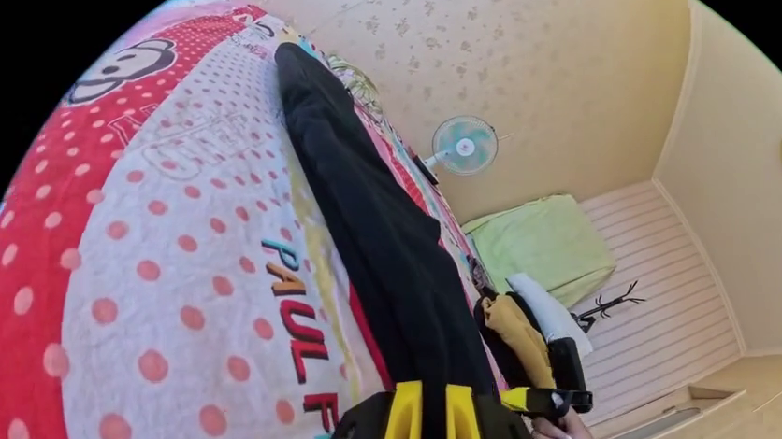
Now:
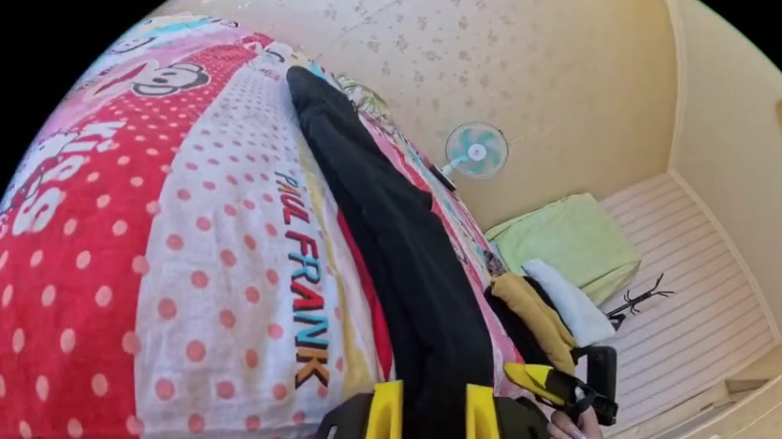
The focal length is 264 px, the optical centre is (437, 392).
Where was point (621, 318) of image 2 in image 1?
[591, 320]
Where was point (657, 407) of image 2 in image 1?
[620, 407]
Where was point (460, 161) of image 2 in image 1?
[446, 153]
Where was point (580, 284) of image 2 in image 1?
[553, 287]
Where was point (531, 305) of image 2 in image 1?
[522, 334]
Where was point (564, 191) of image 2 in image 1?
[546, 190]
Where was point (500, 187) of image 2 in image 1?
[482, 182]
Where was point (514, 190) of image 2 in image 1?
[495, 185]
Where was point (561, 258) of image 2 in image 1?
[537, 258]
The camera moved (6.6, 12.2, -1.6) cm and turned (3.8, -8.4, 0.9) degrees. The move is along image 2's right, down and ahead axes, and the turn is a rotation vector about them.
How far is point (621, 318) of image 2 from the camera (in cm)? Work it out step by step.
Same point in image 1: (591, 320)
Lens distortion: too large to triangulate
Depth by eye ≈ 210.2 cm
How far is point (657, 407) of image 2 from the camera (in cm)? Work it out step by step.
Same point in image 1: (620, 407)
Lens distortion: too large to triangulate
Depth by eye ≈ 207.0 cm
